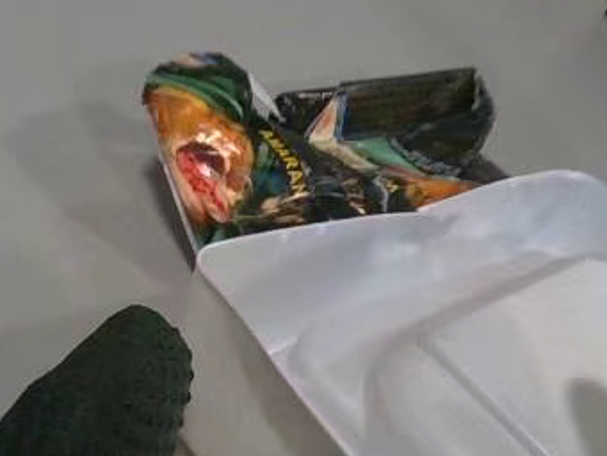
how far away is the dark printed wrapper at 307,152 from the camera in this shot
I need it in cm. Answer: 18.3 cm
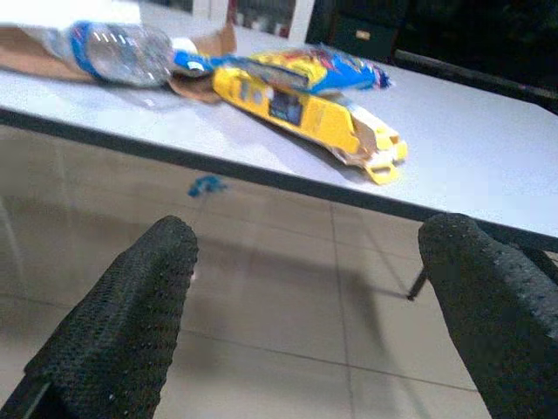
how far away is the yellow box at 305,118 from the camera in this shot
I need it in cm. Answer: 30.4 cm
